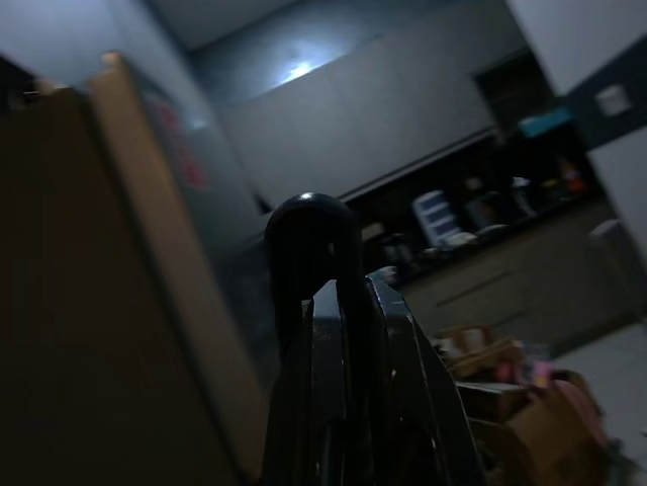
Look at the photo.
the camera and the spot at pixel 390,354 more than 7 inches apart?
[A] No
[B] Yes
A

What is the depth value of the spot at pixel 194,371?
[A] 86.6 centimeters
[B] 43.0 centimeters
B

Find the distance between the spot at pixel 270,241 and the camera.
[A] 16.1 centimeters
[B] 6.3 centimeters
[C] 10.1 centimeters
C

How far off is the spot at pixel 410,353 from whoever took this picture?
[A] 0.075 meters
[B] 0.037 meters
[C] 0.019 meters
A

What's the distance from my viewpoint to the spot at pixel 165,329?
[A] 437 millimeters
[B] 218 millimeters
A

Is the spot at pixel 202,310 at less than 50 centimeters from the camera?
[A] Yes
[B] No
A

